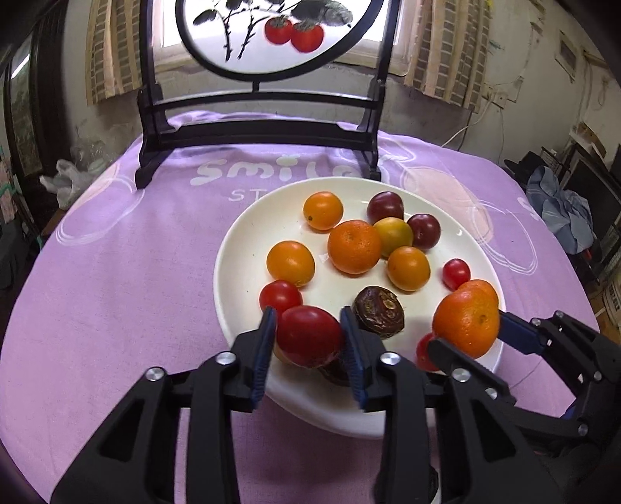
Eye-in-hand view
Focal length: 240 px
Operator: Tell me the distance between the camera and the tomato at pixel column 309, row 335. (Unit: centimeters) Return JSON.
Robot: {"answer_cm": 10.1}
Operator: Tell me the distance between the camera and the plate at pixel column 240, row 240. (Unit: centimeters) Return JSON.
Robot: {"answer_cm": 19.4}
Operator: Tell me the distance between the camera and the surface at column 194, row 202. (Unit: centimeters) Return JSON.
Robot: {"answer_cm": 25.2}
Operator: Tell me the distance between the camera and the surface at column 346, row 420. (Unit: centimeters) Return JSON.
Robot: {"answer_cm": 10.8}
Operator: Tell me the distance between the camera and the surface at column 183, row 114. (Unit: centimeters) Return JSON.
Robot: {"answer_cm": 41.4}
